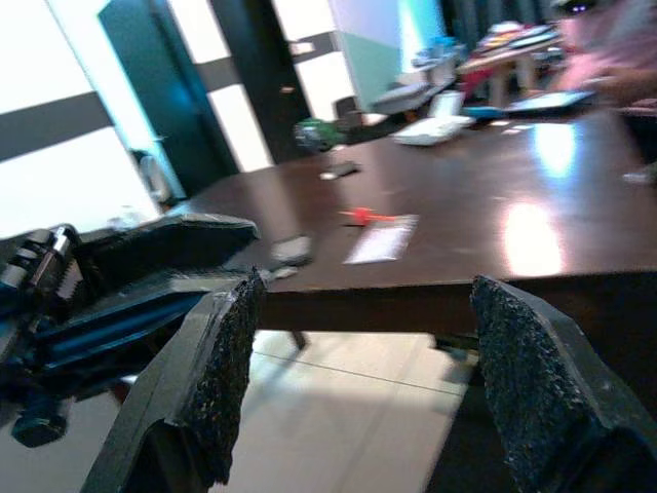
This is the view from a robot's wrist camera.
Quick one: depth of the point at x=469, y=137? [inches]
I'd say 35.0 in.

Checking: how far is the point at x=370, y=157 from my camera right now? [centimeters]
Approximately 93.1 cm.

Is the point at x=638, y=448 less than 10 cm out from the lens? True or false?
True

